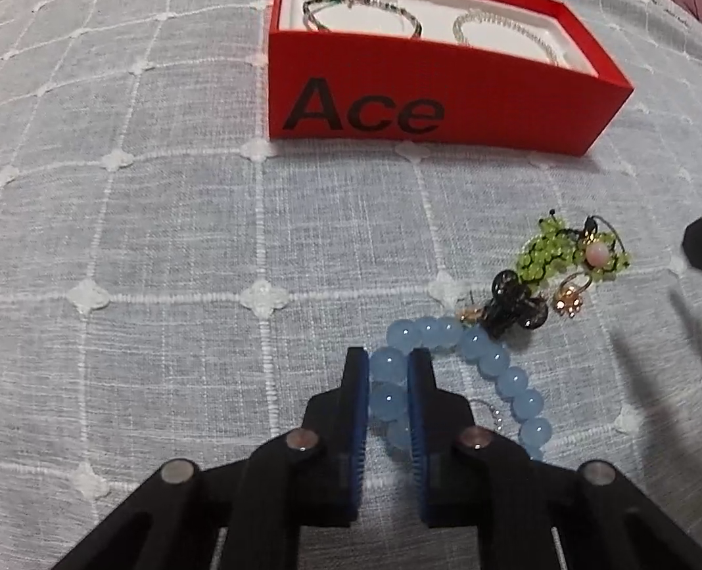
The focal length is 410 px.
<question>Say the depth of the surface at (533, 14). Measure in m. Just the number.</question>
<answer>0.192</answer>
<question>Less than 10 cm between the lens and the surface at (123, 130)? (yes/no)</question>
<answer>No.</answer>
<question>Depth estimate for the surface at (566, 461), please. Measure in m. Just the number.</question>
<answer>0.132</answer>
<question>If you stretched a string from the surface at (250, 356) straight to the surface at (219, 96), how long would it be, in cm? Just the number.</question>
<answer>13.4</answer>
